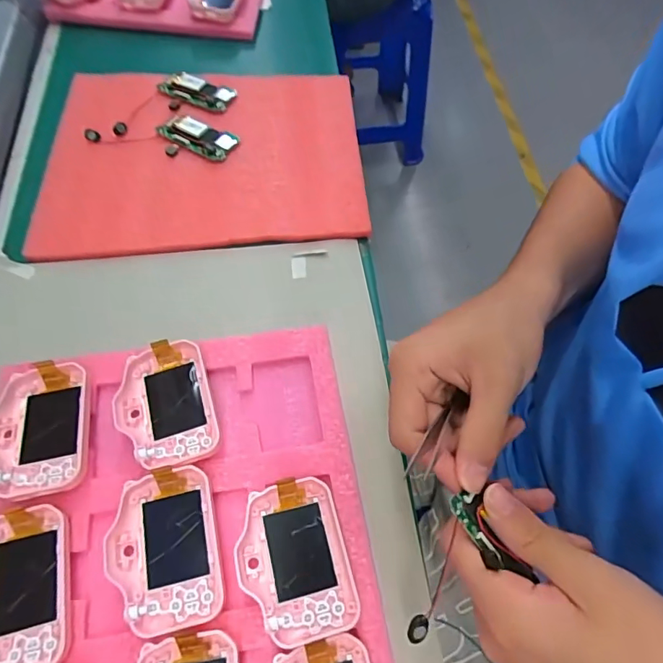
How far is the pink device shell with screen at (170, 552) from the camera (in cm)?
27.7
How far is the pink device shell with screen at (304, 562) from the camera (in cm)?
27.9
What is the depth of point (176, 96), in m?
0.468
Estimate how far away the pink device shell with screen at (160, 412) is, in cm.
31.8
